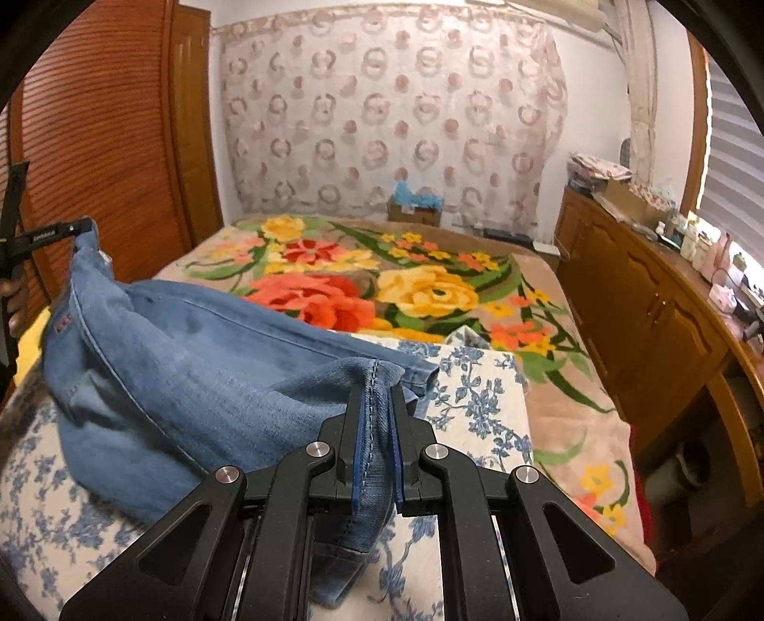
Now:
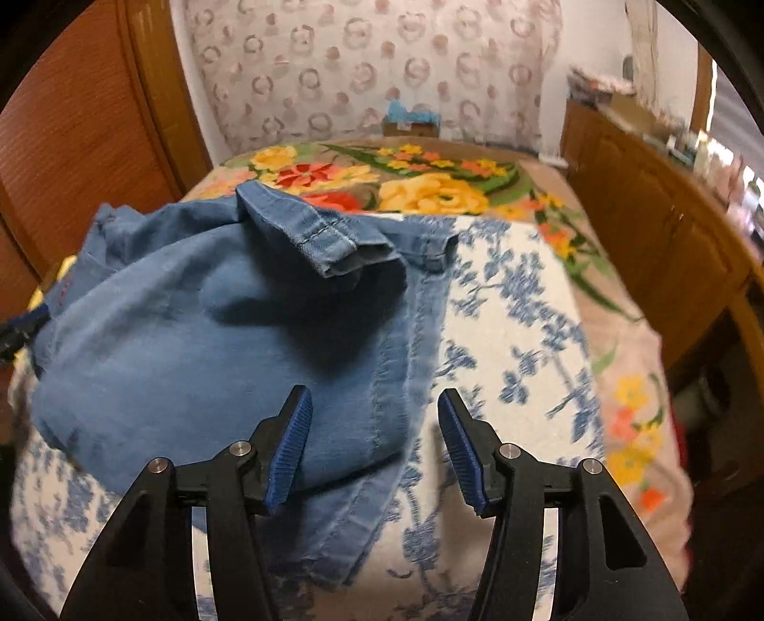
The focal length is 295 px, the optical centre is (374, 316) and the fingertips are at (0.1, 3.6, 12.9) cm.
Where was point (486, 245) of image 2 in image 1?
[461, 372]
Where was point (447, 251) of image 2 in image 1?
[428, 381]
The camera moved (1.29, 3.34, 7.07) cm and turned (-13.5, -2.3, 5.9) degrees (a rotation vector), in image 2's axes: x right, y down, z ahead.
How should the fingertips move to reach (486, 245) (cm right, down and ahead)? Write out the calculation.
In image 1: (461, 372)
Lens distortion: too large to triangulate
Depth: about 21.3 cm
Right of the camera: about 8.8 cm
Down from the camera: about -5.5 cm
From the fingertips = (right, down, depth) - fingertips = (8.8, -5.5, 21.3) - (0.1, 3.6, 12.9) = (8.7, -9.1, 8.4) cm
Would closing now pinch that exact spot? no
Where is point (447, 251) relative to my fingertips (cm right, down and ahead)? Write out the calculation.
In image 1: (428, 381)
Lens distortion: too large to triangulate
Depth: about 19.2 cm
Right of the camera: about 4.9 cm
Down from the camera: about -4.4 cm
From the fingertips = (right, down, depth) - fingertips = (4.9, -4.4, 19.2) - (0.1, 3.6, 12.9) = (4.8, -8.0, 6.3) cm
Would closing now pinch that exact spot? no
